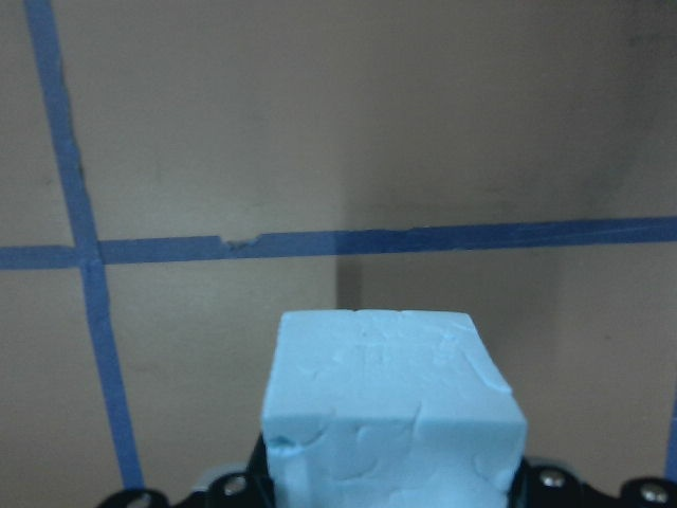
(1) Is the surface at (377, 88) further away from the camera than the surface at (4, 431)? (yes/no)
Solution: No.
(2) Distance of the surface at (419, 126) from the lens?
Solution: Roughly 7.1 inches.
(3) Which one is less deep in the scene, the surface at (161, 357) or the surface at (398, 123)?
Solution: The surface at (398, 123).
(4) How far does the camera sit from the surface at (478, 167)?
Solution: Roughly 7.2 inches.
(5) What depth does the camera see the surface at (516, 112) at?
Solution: Roughly 7.0 inches.
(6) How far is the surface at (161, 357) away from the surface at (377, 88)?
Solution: Roughly 5.6 inches.
